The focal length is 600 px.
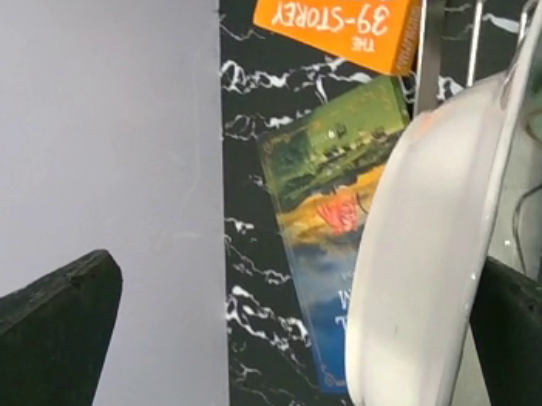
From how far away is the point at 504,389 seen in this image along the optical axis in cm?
12.1

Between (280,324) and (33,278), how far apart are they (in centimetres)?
20.4

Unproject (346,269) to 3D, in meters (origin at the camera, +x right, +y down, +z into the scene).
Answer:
(0.055, 0.048, 0.439)

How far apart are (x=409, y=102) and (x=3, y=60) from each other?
279mm

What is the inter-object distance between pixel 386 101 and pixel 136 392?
339 mm

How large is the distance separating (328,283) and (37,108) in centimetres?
24.9

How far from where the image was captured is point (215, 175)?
556 millimetres

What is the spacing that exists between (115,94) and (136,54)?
38 millimetres

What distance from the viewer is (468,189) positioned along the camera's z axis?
126 mm

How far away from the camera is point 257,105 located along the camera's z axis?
0.508 m

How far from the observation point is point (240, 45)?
1.681 feet

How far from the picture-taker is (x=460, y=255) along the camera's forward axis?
0.121 m

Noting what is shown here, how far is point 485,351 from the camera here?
0.133 metres

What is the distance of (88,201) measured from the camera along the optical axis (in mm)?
479

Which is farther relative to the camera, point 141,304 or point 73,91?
point 141,304

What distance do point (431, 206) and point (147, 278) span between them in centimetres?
41.8

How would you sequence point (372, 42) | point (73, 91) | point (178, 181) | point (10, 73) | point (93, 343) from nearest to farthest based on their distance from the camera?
point (93, 343) < point (372, 42) < point (10, 73) < point (73, 91) < point (178, 181)

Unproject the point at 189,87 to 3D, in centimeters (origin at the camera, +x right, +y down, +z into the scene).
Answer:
(-7.0, -10.0, 52.2)

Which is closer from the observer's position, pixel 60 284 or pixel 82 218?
pixel 60 284

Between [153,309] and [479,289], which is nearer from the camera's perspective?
[479,289]

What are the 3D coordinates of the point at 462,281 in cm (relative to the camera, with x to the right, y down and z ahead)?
(3.8, 1.6, 11.9)

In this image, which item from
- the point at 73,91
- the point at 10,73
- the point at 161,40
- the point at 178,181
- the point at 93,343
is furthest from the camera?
the point at 178,181

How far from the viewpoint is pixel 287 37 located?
0.468 m
